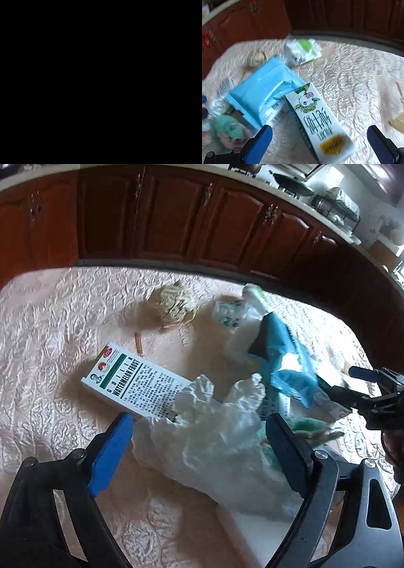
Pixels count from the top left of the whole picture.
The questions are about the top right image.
> Give me the range from the camera to the quilted pink cloth @ (363, 78).
19.6 centimeters
> Compared with the surface at (250, 52), is the surface at (290, 142) closer to the camera? Yes or no?
Yes
> If I'm looking through this camera, how far away is the surface at (222, 85)?
26.5 centimeters
